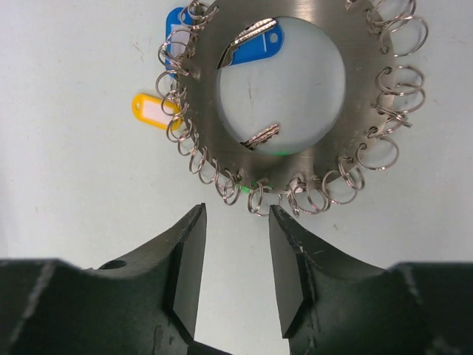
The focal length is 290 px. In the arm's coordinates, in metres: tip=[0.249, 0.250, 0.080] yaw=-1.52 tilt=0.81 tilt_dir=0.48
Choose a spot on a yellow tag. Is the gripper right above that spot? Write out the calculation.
Yellow tag: at (148, 112)
Going straight down, the gripper lands at: (272, 190)
Error right in the image ≈ -0.107 m
Error up in the image ≈ 0.057 m
Image right, in the arm's axes = (cos(yaw), sin(yaw)) = (cos(-1.52), sin(-1.52)) = (0.051, -0.999)
Image up, in the arm's axes = (-sin(yaw), cos(yaw)) = (0.999, 0.051)
Move = error right · image right + error up · image up = -0.107 · (0.051, -0.999) + 0.057 · (0.999, 0.051) = (0.051, 0.110) m
New position = tip + move = (0.249, 0.250) + (0.051, 0.110) = (0.300, 0.360) m
Distance to move = √(0.051² + 0.110²) = 0.121 m
Lined up (within 0.02 m)? 0.121 ≥ 0.02, so no
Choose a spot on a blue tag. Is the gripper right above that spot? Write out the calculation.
Blue tag: at (267, 44)
Going straight down, the gripper lands at: (272, 190)
Error right in the image ≈ -0.004 m
Error up in the image ≈ 0.096 m
Image right, in the arm's axes = (cos(yaw), sin(yaw)) = (cos(-1.52), sin(-1.52)) = (0.051, -0.999)
Image up, in the arm's axes = (-sin(yaw), cos(yaw)) = (0.999, 0.051)
Move = error right · image right + error up · image up = -0.004 · (0.051, -0.999) + 0.096 · (0.999, 0.051) = (0.096, 0.009) m
New position = tip + move = (0.249, 0.250) + (0.096, 0.009) = (0.345, 0.259) m
Distance to move = √(0.096² + 0.009²) = 0.096 m
Lined up (within 0.02 m)? 0.096 ≥ 0.02, so no
